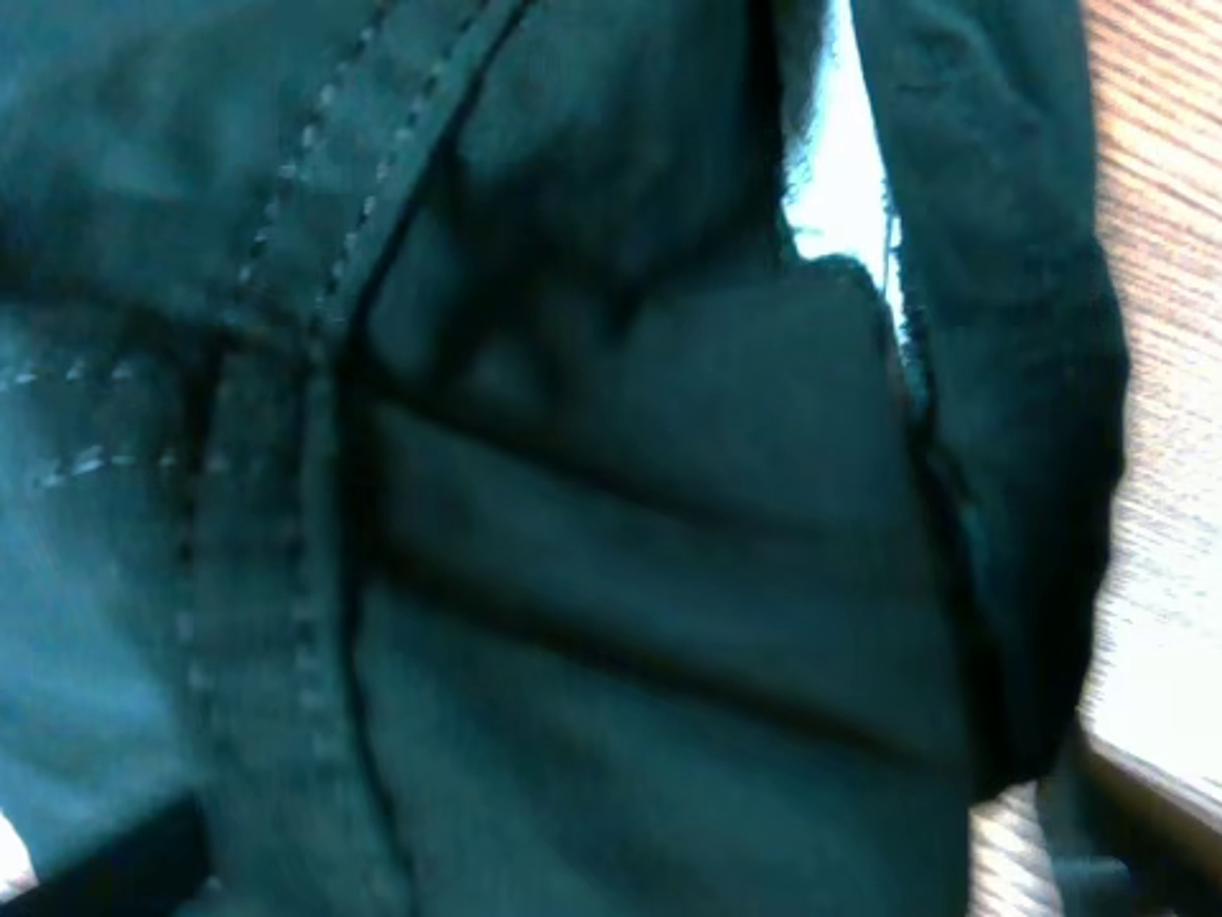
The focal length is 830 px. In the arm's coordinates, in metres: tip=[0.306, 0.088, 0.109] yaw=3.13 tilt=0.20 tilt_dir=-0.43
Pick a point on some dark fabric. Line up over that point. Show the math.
Dark fabric: pixel (571, 441)
Where the gripper would land: (753, 480)
Error right in the image ~ -0.038 m
Error up in the image ~ 0.007 m
Image right, in the arm's axes = (cos(yaw), sin(yaw)) = (cos(3.13), sin(3.13)) = (-1.000, 0.012)
Image up, in the arm's axes = (-sin(yaw), cos(yaw)) = (-0.012, -1.000)
Move = error right * image right + error up * image up = -0.038 * (-1.000, 0.012) + 0.007 * (-0.012, -1.000) = (0.038, -0.007) m
Goal = tip + move = (0.306, 0.088) + (0.038, -0.007) = (0.344, 0.081) m
Distance to move = sqrt(0.038**2 + (-0.007)**2) = 0.039 m
Already lined up (within 0.02 m)? 0.039 >= 0.02, so no
